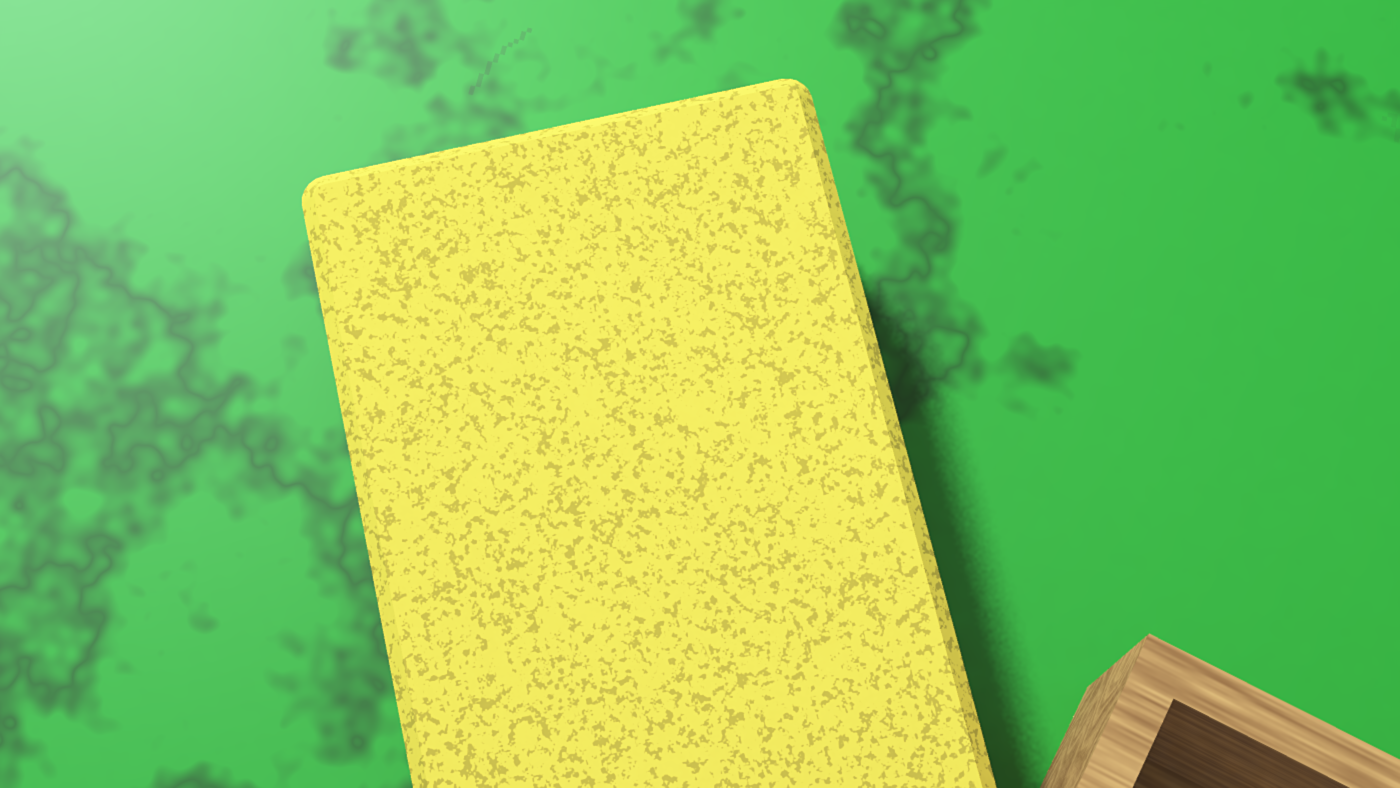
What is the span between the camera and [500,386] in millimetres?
275

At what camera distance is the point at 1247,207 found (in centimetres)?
32.4

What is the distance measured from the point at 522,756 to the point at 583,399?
0.046 metres

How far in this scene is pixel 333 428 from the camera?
12.38 inches

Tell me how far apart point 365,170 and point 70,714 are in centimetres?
8.9

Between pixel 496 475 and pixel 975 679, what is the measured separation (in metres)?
0.079

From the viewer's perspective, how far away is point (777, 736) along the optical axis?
0.862ft

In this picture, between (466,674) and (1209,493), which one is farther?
(1209,493)

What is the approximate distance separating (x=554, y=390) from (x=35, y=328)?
0.092 m

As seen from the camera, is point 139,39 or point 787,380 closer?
point 787,380

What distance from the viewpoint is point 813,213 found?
28.2 centimetres

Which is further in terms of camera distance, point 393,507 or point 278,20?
point 278,20

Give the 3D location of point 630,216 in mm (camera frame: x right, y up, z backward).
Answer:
(-9, 23, -282)

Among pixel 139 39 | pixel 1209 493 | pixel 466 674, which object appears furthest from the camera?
pixel 139 39

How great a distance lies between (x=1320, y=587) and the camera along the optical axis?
30.8 cm

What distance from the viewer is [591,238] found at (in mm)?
281

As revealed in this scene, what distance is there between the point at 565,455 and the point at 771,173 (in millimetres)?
47

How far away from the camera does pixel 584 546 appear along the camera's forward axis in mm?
269

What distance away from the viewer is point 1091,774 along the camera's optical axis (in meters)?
0.257

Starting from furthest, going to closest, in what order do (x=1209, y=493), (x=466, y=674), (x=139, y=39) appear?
(x=139, y=39)
(x=1209, y=493)
(x=466, y=674)

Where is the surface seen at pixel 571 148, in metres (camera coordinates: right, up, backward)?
(-0.017, 0.033, -0.285)

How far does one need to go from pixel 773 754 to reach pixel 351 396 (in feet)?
0.233

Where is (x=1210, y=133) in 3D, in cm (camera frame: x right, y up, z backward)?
(7.9, 4.0, -32.8)
